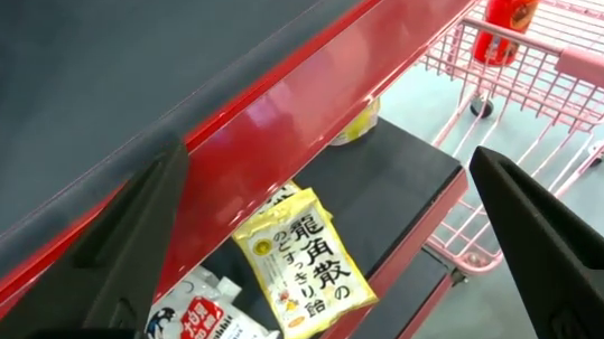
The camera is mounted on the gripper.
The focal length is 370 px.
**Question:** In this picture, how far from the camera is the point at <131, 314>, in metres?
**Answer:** I'd estimate 0.082 metres.

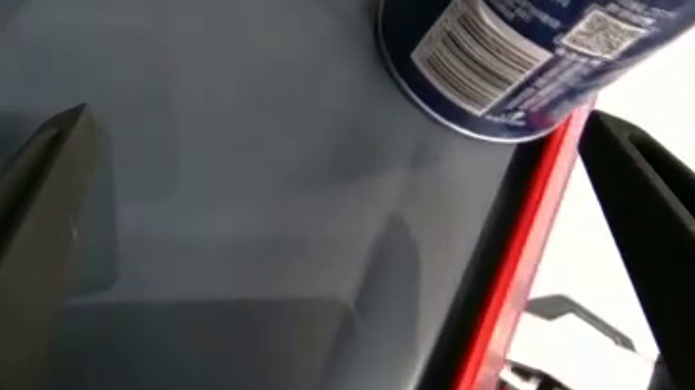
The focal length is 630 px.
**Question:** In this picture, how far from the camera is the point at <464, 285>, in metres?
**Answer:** I'd estimate 0.168 metres.

